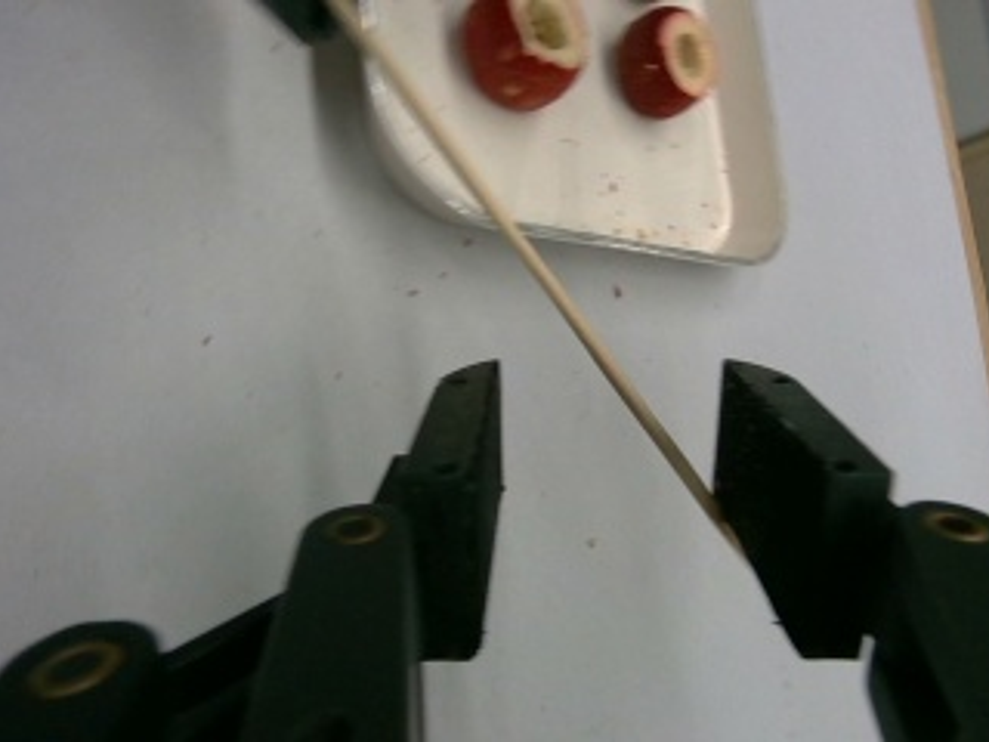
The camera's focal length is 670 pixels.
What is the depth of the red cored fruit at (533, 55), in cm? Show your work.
True size ≈ 2.9 cm
Opposite edges: (468, 55), (585, 55)
Size in pixels = 585 − 468 = 117 px
Depth = focal length × true size / size in pixels = 670 × 2.9 / 117 = 16.6 cm
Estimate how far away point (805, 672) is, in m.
0.224
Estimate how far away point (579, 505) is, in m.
0.173
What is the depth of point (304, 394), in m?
0.132
